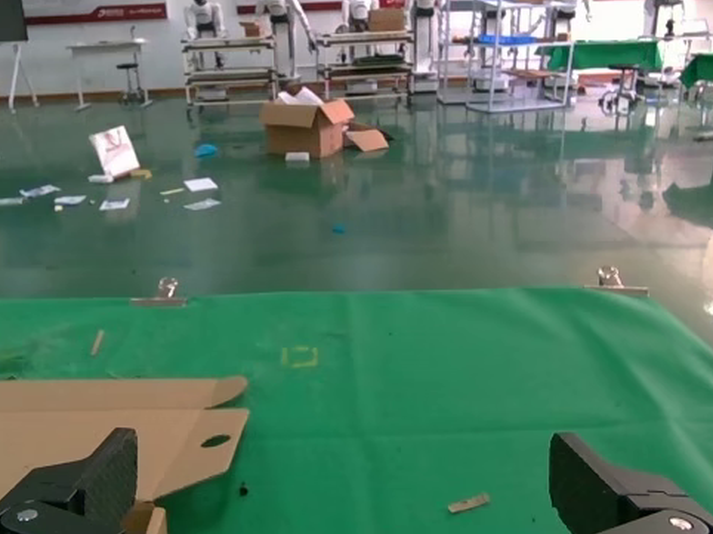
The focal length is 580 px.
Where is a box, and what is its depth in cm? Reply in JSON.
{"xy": [298, 127], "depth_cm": 423.7}
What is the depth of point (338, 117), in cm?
424.4
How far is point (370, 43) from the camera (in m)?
6.546
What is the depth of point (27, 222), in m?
3.348
